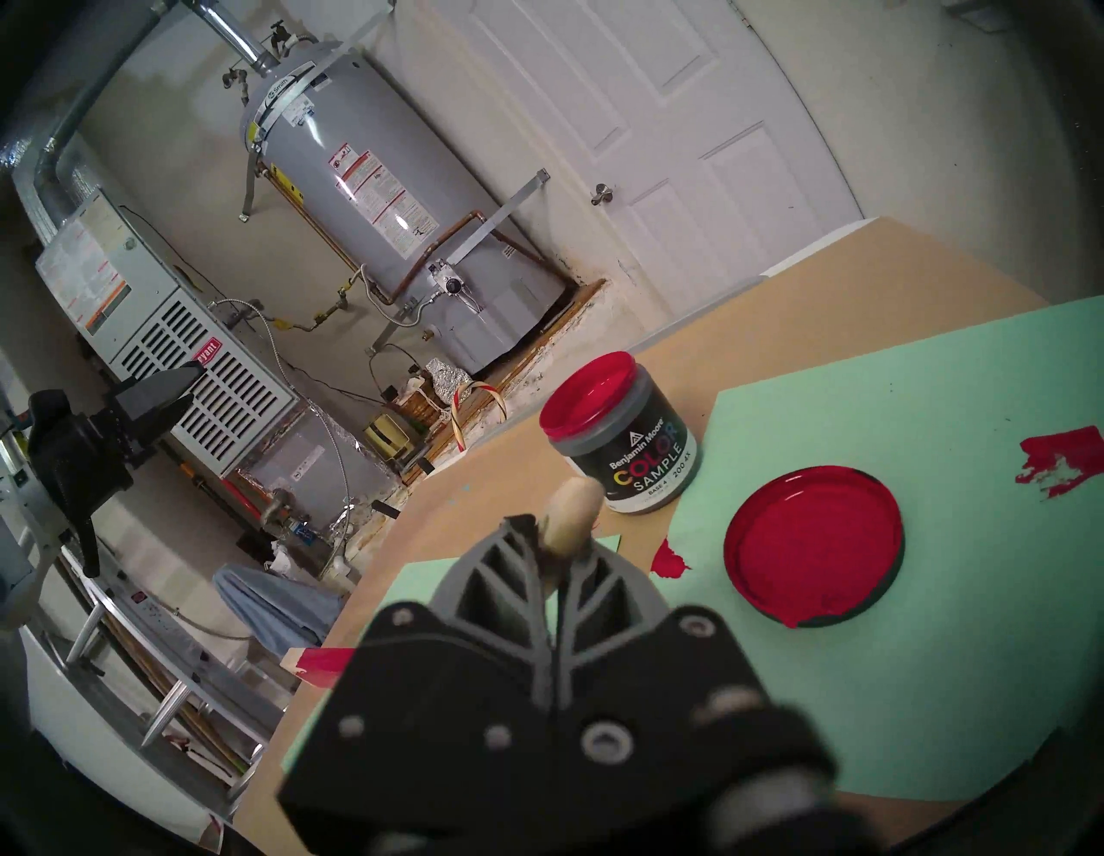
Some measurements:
Question: is the red-coated lid over 10 cm wide
Return a boolean.
Answer: false

Question: So how far away from us is the red-coated lid in this picture?
Answer: about 15.9 cm

